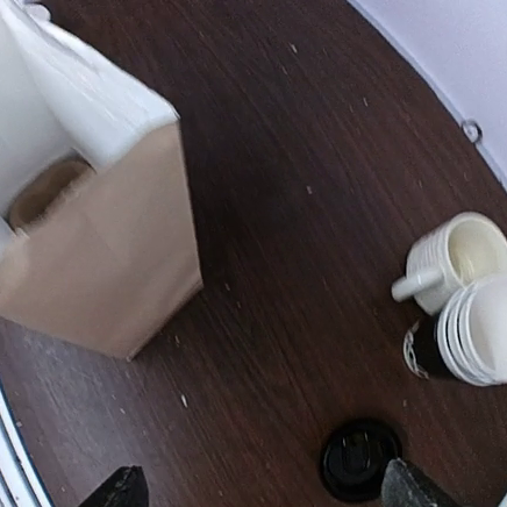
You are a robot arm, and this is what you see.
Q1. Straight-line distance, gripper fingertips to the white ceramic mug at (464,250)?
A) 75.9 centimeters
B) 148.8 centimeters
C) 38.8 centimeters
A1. C

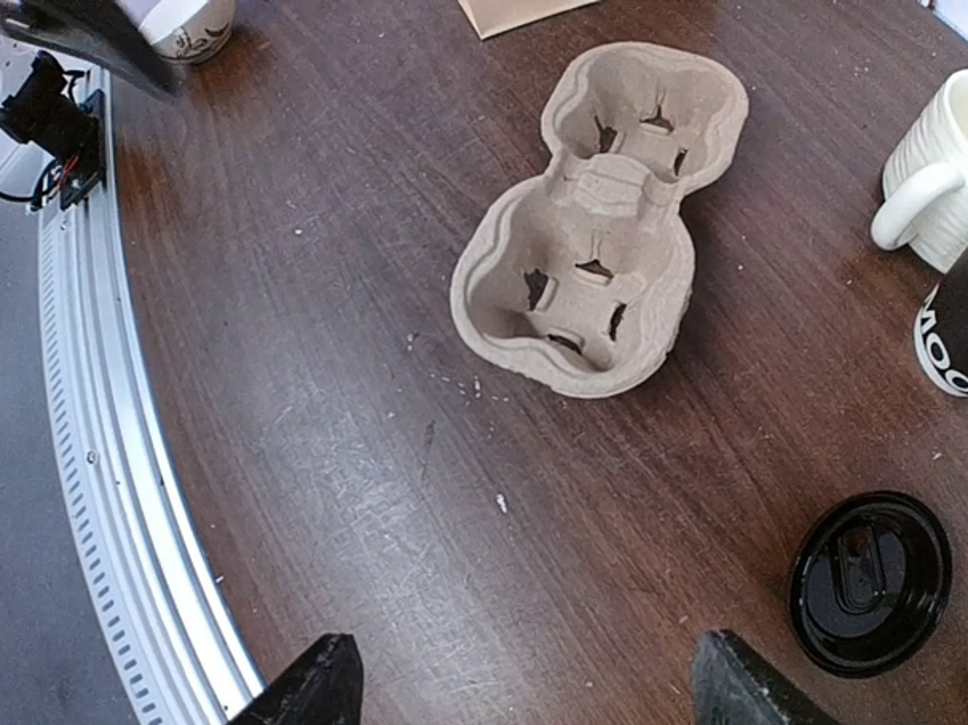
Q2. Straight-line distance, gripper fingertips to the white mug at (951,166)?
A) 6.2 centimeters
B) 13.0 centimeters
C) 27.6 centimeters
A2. C

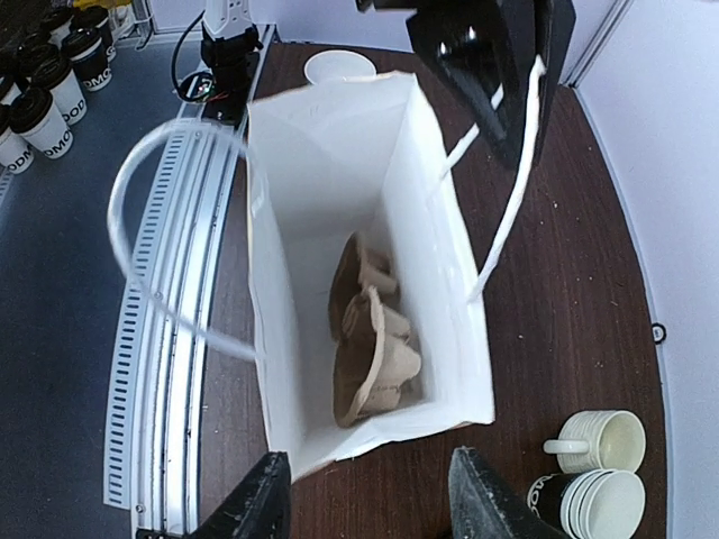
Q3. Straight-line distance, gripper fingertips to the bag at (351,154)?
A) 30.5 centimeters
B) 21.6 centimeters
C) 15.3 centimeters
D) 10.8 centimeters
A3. B

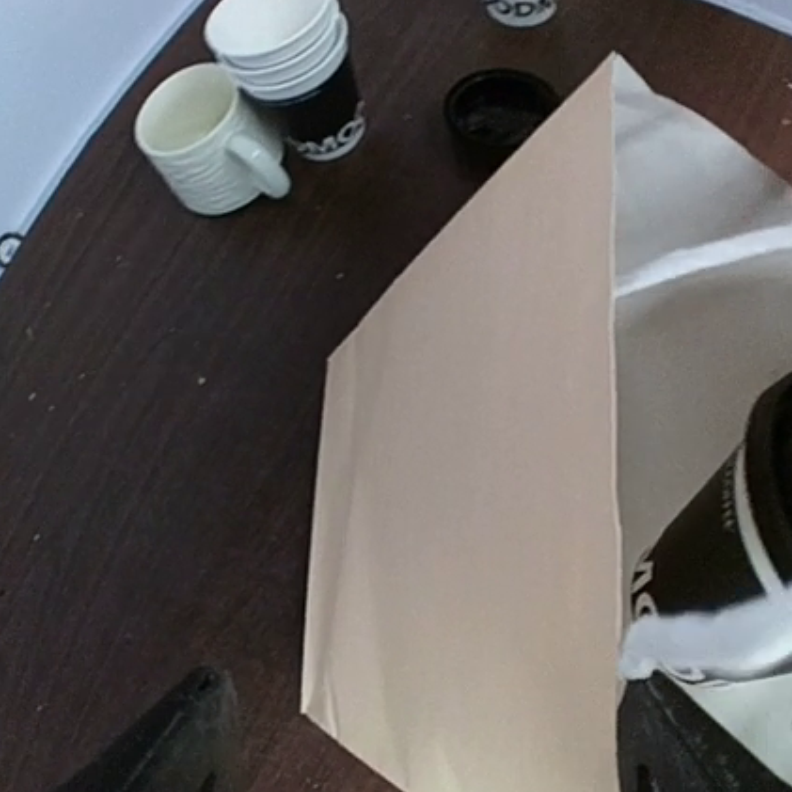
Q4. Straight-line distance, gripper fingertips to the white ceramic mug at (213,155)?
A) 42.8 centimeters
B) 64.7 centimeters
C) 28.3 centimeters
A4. A

